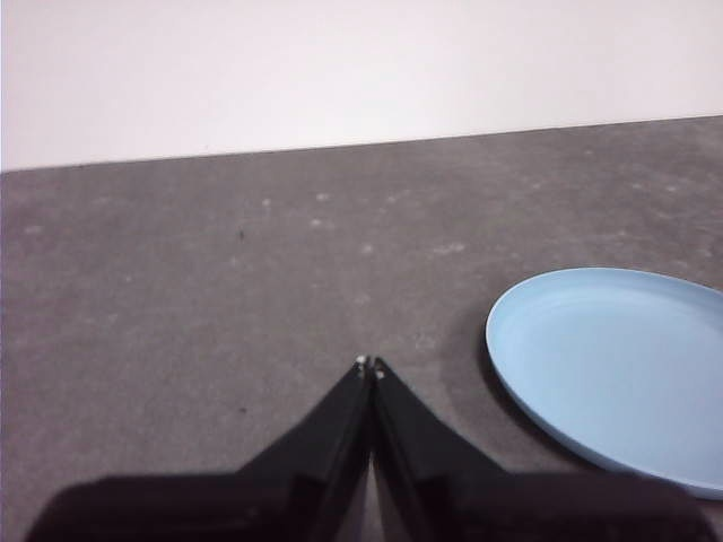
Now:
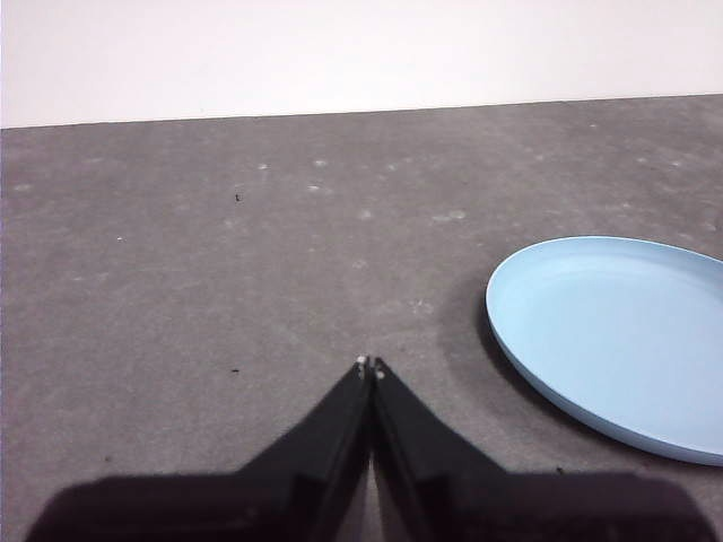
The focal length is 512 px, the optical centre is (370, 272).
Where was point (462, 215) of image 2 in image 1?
[462, 247]
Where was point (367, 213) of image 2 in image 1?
[368, 248]
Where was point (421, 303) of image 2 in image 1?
[423, 337]
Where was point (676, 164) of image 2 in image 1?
[670, 189]
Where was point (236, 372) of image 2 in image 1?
[244, 411]
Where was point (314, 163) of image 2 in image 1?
[316, 197]
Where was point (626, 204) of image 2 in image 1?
[622, 232]
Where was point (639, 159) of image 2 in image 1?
[634, 186]
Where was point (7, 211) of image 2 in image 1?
[18, 254]
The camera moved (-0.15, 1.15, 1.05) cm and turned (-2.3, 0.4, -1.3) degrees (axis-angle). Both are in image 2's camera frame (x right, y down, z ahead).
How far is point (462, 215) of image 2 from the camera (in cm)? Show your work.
Match in image 1: (462, 247)
Lens distortion: small
Corrected for the turn = (462, 247) rotated by (2.3, -0.4, 1.3) degrees = (459, 228)
Shift in y = 228 - 215 = 13 px
Pixels from centre = 228 - 272 = -44 px
Depth = (focal length · move down - pixels from centre · move ahead) / shift = (512 · 1.15 - (-44) · 1.05) / 13 = (588.8 - (-46.2)) / 13 = 635 / 13 = 48.8 cm
